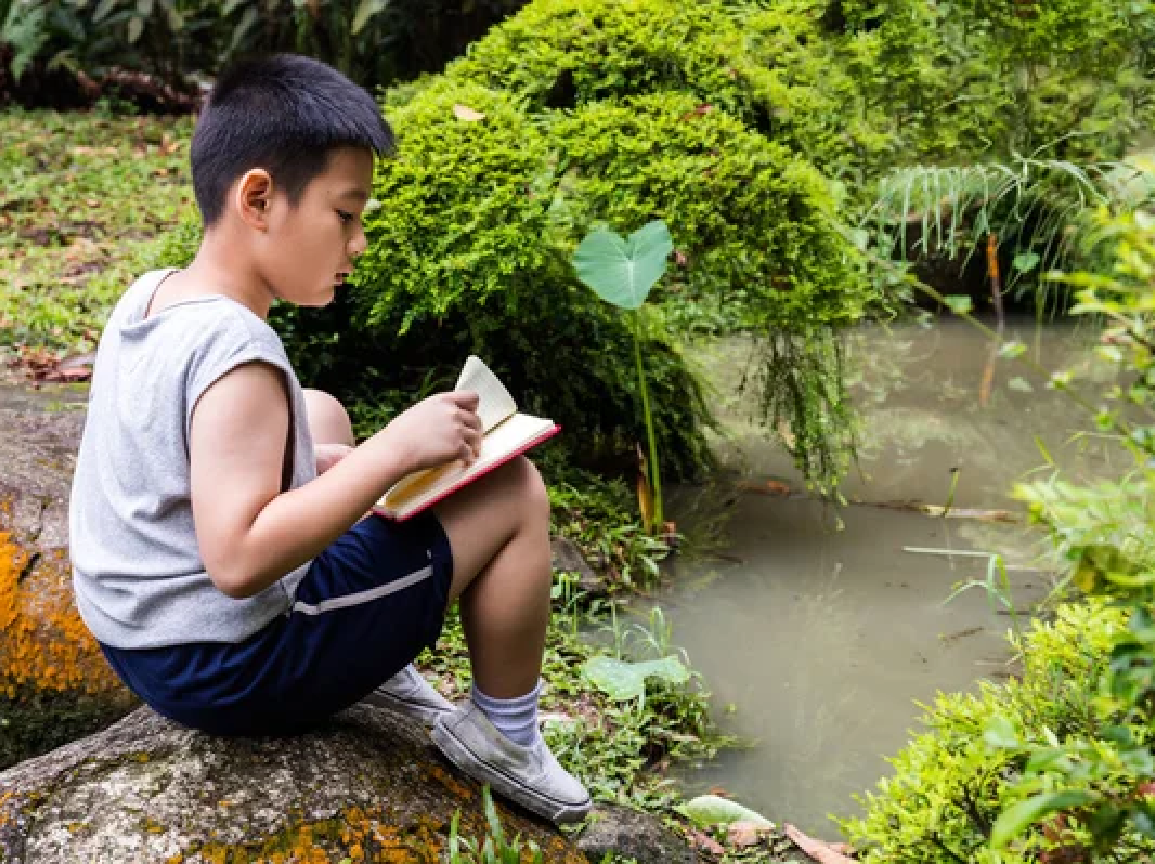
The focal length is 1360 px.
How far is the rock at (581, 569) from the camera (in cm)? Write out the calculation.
Edge pixels: (553, 536), (600, 594)
Physical size ≈ 20.3 cm
Size in the image = √((600 - 553)² + (594 - 536)²) = 75 px
Distance = focal length · physical size / size in the image = 1360 · 20.3 / 75 = 368.1 cm
